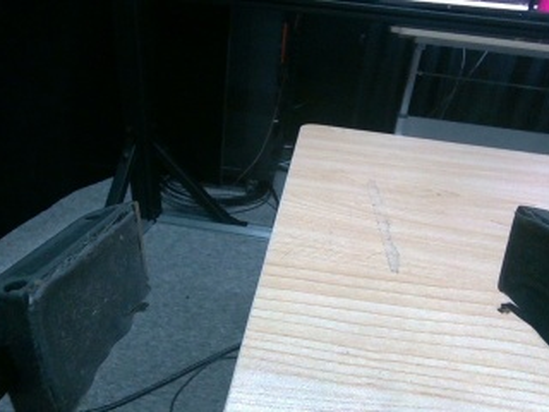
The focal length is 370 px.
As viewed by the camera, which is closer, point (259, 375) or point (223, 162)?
point (259, 375)

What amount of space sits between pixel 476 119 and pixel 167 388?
3.901ft

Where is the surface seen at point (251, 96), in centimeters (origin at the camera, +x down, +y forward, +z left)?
(-34.5, 118.5, 7.2)

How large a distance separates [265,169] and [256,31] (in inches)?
16.98

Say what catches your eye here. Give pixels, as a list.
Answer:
- faint scratch (385, 227)
- grey floor (182, 284)

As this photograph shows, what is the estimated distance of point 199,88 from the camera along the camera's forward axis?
114.9cm

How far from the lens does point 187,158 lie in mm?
1278

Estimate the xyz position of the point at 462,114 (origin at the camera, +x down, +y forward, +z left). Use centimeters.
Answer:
(-30.5, 121.0, -62.5)

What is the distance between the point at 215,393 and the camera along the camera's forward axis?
24.32 inches

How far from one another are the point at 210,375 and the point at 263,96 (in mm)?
835

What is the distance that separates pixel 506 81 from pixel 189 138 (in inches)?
40.73

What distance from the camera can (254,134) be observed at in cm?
124.2

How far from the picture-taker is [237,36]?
1.090 metres

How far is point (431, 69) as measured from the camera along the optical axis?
1.156m

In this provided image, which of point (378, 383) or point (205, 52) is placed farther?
point (205, 52)

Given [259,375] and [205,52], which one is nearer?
[259,375]

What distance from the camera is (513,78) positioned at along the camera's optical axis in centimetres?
113.7

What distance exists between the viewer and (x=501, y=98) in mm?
1169
